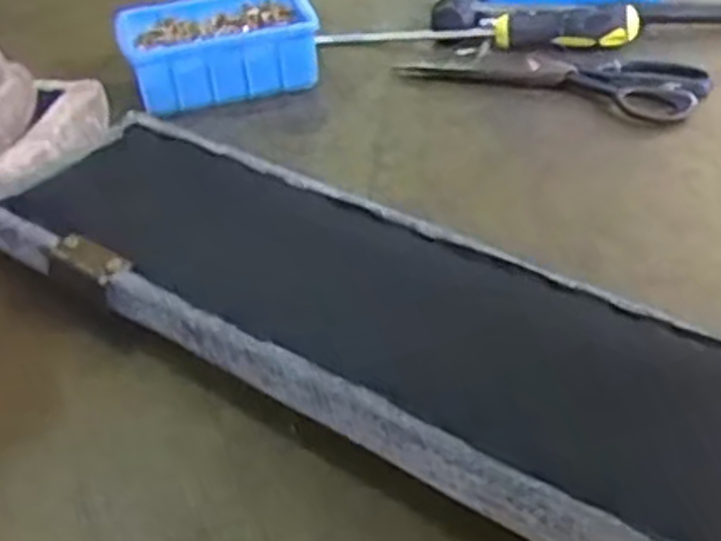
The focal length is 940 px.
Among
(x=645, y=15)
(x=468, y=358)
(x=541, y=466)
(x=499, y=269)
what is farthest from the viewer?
(x=645, y=15)

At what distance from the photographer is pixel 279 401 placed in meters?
0.43

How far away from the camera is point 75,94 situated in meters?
0.63

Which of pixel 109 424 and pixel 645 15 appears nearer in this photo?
pixel 109 424

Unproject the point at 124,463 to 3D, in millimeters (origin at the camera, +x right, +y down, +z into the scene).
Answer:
(-106, 87, 427)

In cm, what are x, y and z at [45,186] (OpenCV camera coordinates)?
(-18.2, -4.9, 55.0)

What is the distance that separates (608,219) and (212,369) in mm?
250

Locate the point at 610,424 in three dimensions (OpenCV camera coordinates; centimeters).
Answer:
(10.1, 6.2, 37.7)

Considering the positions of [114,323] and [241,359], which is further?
[114,323]

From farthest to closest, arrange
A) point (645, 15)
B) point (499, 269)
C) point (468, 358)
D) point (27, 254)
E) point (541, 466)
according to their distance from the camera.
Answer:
point (645, 15), point (27, 254), point (499, 269), point (468, 358), point (541, 466)

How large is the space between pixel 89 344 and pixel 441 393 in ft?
0.65

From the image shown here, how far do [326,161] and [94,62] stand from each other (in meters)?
0.29

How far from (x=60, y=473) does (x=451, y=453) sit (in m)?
0.18

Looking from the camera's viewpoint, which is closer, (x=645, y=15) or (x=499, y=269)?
(x=499, y=269)

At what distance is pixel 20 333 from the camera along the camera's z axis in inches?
19.74

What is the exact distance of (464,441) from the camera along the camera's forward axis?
1.226 ft

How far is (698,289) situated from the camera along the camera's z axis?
1.620 ft

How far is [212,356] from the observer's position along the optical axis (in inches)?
17.62

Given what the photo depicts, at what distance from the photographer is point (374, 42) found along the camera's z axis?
749 mm

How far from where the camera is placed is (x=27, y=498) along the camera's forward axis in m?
0.41

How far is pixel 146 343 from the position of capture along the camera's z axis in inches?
18.76

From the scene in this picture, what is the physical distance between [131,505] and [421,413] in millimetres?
132
